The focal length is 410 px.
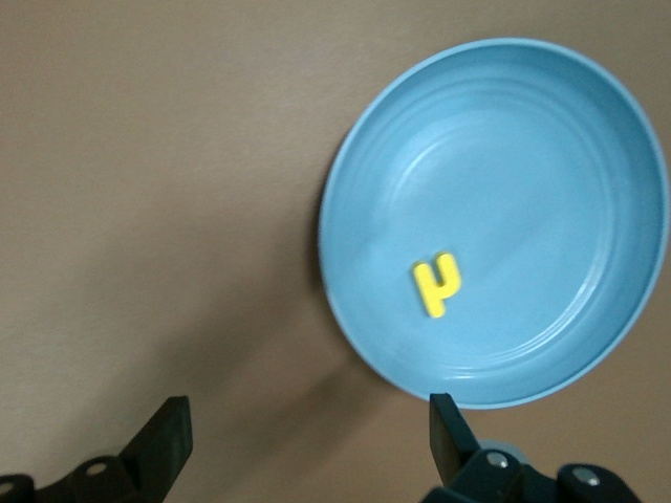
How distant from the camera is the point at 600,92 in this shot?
211mm

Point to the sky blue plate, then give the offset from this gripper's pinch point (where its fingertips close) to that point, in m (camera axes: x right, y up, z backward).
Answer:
[524, 156], offset (0.117, 0.115, -0.065)

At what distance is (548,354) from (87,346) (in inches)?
10.33

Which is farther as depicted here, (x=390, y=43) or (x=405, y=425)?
(x=405, y=425)

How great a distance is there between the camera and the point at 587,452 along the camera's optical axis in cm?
27.3

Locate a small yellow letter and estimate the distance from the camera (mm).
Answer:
(435,283), 231 mm

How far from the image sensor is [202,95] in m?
0.20

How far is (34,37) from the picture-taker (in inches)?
7.48

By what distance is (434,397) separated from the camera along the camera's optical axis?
0.468 ft

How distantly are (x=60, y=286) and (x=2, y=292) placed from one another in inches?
1.09

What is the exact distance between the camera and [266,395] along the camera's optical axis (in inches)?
9.24

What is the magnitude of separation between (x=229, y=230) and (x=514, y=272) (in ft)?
0.54

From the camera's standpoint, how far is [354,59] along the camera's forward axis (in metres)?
0.21

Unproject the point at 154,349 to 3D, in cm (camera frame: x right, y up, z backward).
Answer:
(-10.0, -5.3, -22.1)

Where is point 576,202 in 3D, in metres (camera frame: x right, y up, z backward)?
(0.140, 0.030, -0.237)

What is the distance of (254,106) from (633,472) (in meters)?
0.35

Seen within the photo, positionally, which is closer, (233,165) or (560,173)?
(233,165)

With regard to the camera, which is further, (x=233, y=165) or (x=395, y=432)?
(x=395, y=432)

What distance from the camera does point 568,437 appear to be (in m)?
0.27
